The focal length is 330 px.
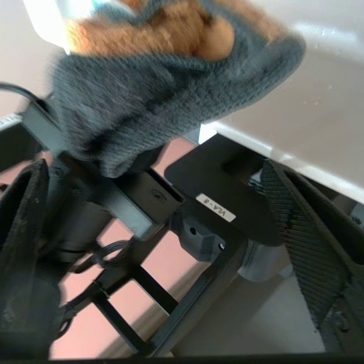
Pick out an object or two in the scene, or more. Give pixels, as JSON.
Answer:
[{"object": "towel", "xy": [163, 86]}]

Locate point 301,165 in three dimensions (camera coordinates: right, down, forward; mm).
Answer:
(101, -15, 297)

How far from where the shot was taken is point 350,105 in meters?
0.305

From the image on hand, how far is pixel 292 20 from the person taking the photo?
33.3cm

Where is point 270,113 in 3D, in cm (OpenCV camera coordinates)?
(8.4, -6.6, 32.8)

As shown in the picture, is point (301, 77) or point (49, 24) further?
point (49, 24)

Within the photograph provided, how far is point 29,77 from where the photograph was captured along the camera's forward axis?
1321mm

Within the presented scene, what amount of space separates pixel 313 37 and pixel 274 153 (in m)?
0.120

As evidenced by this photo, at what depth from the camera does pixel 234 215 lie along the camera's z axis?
29.7 centimetres

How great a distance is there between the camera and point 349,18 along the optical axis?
0.984 feet

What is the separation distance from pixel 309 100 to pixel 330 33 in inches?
2.44

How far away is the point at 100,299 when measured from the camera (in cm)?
31.3

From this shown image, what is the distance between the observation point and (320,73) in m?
0.326

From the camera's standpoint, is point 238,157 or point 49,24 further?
point 49,24

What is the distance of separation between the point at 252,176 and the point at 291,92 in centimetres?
9.0

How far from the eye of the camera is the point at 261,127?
324 mm

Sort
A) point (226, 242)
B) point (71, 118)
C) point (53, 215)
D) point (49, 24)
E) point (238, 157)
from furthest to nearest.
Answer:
point (49, 24) > point (238, 157) > point (226, 242) > point (53, 215) > point (71, 118)

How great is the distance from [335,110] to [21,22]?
50.99 inches
